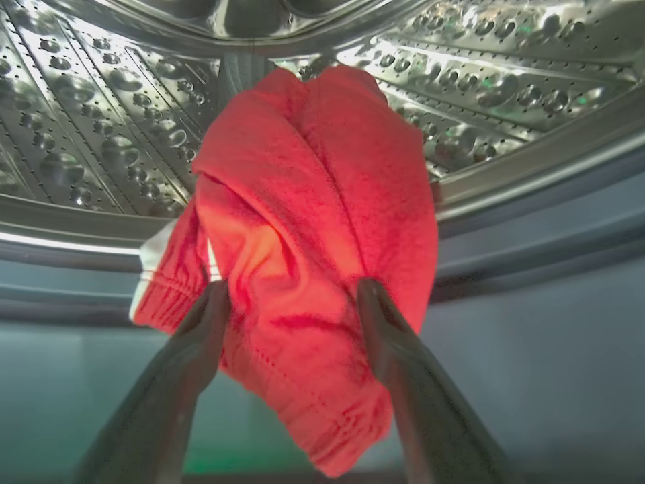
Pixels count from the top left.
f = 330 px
Question: Find the distance between point (132, 278) and the camera. Give it in cm. Use a full sentence.
Answer: From the look of it, point (132, 278) is 12.8cm from the camera.

Question: At what distance from the camera does point (116, 274) appear (cm)? Use a full sentence.
Answer: From where the picture was taken, point (116, 274) is about 12.6cm away.

Question: Distance of point (314, 136) from the lens (cm)? Use a full sentence.
Answer: From the lens, point (314, 136) is about 12.5cm away.

Question: Between point (319, 52) and point (396, 35), what's the distance (cm)? Use a full sentence.
Answer: Between point (319, 52) and point (396, 35), the distance is 6.4cm.

